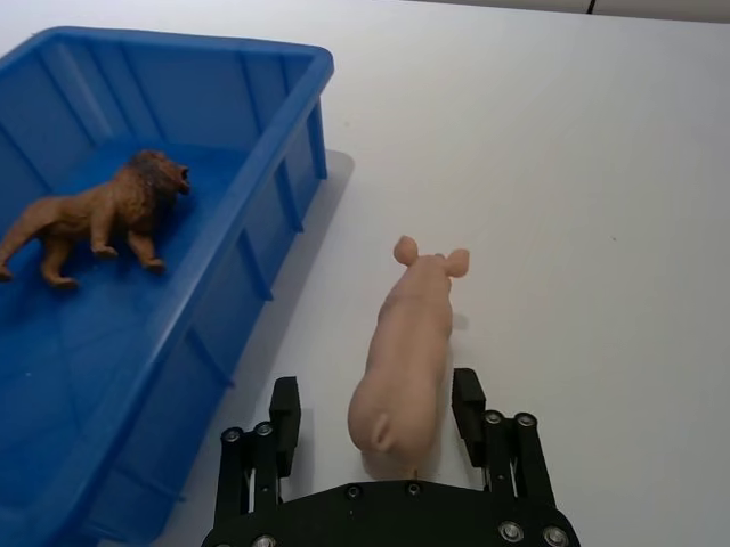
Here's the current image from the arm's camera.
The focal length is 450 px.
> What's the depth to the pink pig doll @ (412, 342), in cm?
approx. 15.4 cm
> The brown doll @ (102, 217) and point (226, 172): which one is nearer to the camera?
the brown doll @ (102, 217)
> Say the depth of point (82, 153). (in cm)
approx. 29.0 cm
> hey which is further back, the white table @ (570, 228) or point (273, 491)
the white table @ (570, 228)
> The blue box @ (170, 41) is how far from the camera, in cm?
approx. 25.1 cm
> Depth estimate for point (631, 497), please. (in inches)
approx. 6.7 in
